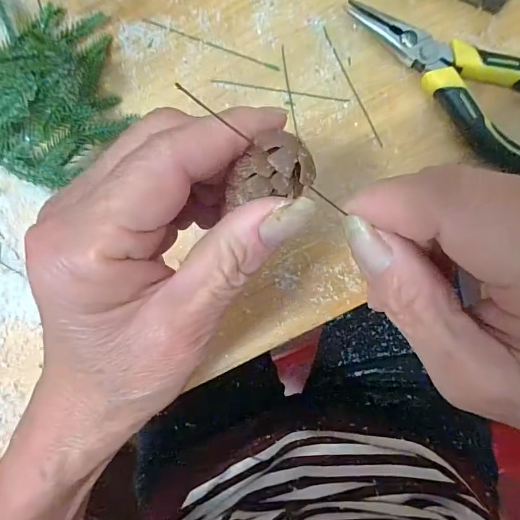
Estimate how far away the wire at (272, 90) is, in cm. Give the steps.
Edges: (210, 80), (350, 100)
Real span ≈ 9.2 cm
Span in pixels = √((350 - 210)² + (100 - 80)²) = 141 px
Focal length ≈ 390 px
Depth = focal length × real span / span in pixels = 390 × 9.2 / 141 = 25.4 cm
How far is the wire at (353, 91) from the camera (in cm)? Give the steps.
Edges: (322, 26), (382, 147)
Real span ≈ 8.7 cm
Span in pixels = √((382 - 322)² + (147 - 26)²) = 135 px
Depth = focal length × real span / span in pixels = 390 × 8.7 / 135 = 25.1 cm
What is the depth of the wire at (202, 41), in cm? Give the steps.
Edges: (142, 19), (280, 69)
Real span ≈ 9.8 cm
Span in pixels = √((280 - 142)² + (69 - 19)²) = 147 px
Depth = focal length × real span / span in pixels = 390 × 9.8 / 147 = 26.0 cm
